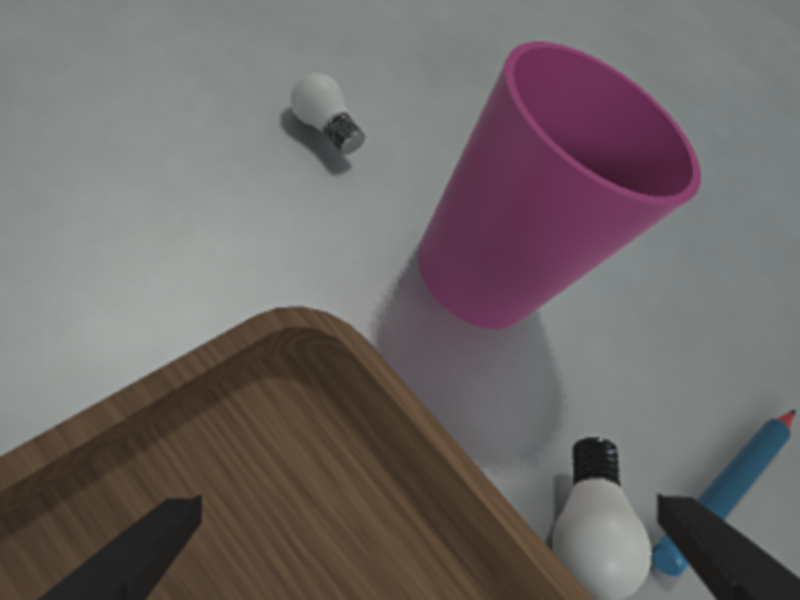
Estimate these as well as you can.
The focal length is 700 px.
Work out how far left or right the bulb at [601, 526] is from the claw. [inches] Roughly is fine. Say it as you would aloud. right: two inches
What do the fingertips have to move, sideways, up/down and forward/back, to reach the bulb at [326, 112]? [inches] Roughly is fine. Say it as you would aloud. left: one inch, up: four inches, forward: five inches
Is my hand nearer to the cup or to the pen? the cup
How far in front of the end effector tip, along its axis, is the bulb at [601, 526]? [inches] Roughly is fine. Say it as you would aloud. two inches
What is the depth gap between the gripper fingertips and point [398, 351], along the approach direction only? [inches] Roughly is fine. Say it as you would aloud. three inches
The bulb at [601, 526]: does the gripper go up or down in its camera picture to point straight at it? down
